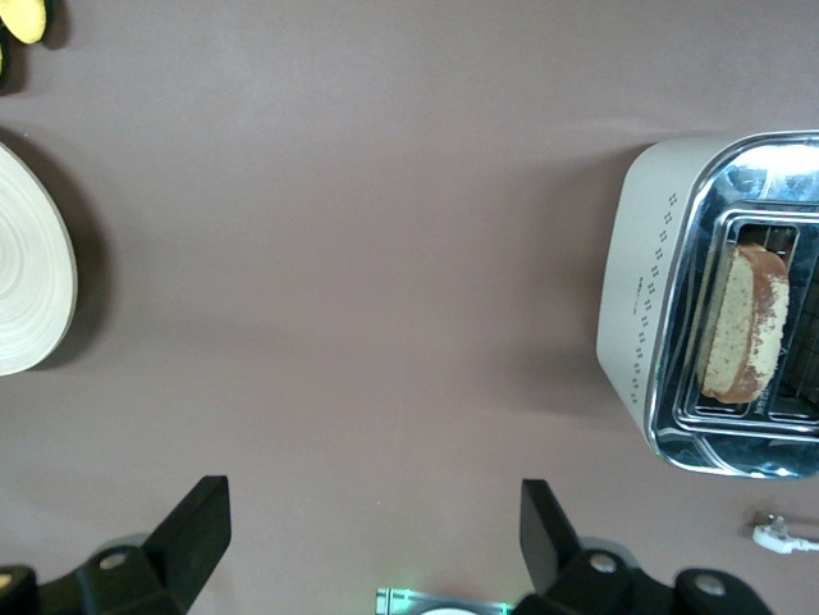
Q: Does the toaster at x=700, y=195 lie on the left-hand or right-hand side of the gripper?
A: right
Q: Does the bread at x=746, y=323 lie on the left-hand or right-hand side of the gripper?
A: right
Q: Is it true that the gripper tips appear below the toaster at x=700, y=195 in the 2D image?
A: yes
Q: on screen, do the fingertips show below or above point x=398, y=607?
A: above
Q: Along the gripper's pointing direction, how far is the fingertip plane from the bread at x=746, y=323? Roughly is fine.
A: roughly 6 in
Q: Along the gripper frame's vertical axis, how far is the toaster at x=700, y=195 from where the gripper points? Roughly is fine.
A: up 5 in
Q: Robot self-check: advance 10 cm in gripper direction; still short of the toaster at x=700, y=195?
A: yes
